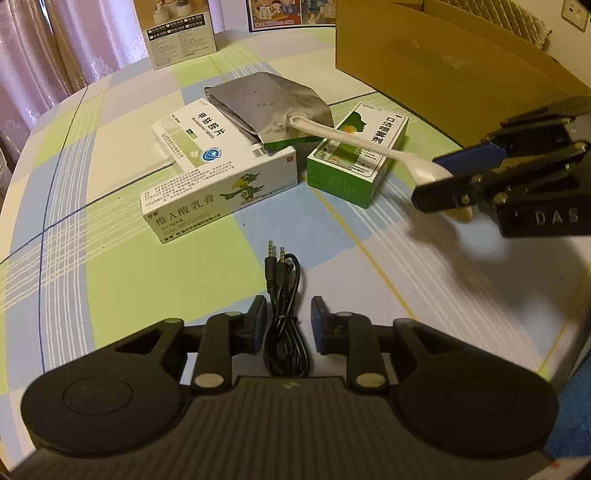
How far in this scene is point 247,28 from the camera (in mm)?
517

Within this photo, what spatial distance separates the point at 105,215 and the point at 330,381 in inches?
10.48

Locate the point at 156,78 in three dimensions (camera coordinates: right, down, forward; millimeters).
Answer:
(-246, -281, 392)

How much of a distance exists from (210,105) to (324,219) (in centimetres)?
18.5

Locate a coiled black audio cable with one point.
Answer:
(283, 295)

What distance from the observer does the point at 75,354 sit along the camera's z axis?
0.512 feet

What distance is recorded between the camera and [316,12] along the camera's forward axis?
46.9 centimetres

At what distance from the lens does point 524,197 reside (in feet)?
0.270

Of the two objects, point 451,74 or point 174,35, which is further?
point 174,35

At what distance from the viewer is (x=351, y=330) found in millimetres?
91

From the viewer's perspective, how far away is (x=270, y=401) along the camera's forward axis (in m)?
0.054

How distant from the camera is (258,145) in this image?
0.697 ft

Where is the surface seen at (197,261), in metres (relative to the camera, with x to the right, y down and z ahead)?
(-0.073, 0.019, 0.200)

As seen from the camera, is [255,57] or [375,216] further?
[255,57]

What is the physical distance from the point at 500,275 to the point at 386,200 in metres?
0.119

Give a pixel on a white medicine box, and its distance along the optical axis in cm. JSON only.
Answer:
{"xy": [218, 177], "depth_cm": 19.3}

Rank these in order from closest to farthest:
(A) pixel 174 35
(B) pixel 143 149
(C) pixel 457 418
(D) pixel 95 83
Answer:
(C) pixel 457 418 < (B) pixel 143 149 < (A) pixel 174 35 < (D) pixel 95 83

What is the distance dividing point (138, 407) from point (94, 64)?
4.929ft

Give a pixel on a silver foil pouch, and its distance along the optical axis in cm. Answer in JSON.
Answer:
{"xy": [270, 103], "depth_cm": 21.7}

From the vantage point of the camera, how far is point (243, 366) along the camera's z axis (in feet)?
0.500

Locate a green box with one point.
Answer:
[360, 151]
